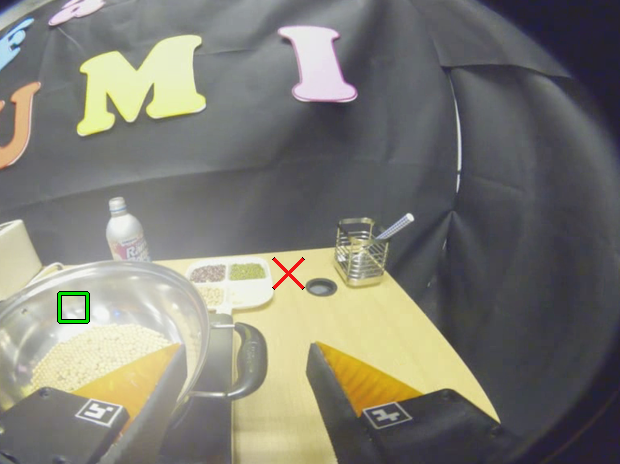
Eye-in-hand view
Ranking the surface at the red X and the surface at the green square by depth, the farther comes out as the surface at the red X.
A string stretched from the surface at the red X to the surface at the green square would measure 37 centimetres.
